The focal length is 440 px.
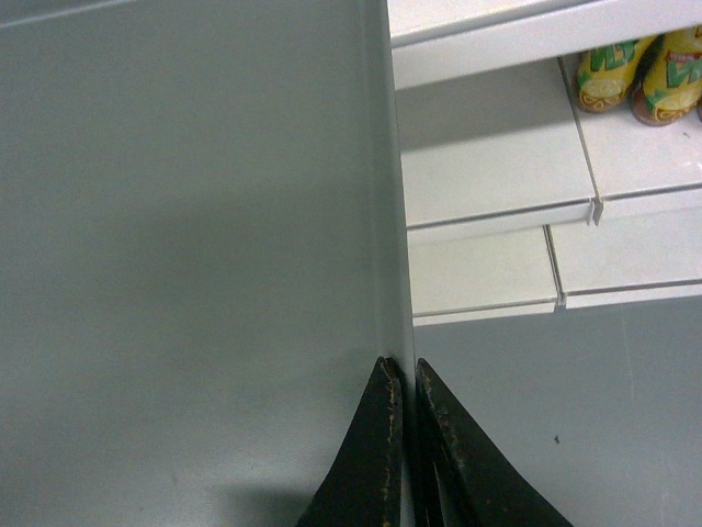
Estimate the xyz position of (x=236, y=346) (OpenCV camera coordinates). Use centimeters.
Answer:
(-3.2, 2.0, 11.6)

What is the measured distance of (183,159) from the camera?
0.450 feet

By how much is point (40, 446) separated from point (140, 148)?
0.301ft

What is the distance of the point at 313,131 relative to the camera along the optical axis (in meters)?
0.131

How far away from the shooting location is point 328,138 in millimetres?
129

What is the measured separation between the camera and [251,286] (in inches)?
4.74

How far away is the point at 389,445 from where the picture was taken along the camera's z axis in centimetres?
7.1

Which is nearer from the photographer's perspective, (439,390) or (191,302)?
(439,390)

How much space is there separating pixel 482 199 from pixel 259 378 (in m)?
0.500

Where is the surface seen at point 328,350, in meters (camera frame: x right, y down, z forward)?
(-0.007, 0.020, 0.110)

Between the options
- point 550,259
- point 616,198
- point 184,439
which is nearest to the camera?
point 184,439

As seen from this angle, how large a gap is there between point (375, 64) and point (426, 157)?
0.482 m

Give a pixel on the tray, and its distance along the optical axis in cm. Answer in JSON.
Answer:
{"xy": [187, 221], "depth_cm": 13.1}

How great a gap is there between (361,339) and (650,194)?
0.555 metres

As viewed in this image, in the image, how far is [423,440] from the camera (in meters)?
0.085

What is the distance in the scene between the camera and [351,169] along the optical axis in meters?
0.124

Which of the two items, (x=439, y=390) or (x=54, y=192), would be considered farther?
(x=54, y=192)

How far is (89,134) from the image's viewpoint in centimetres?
14.9
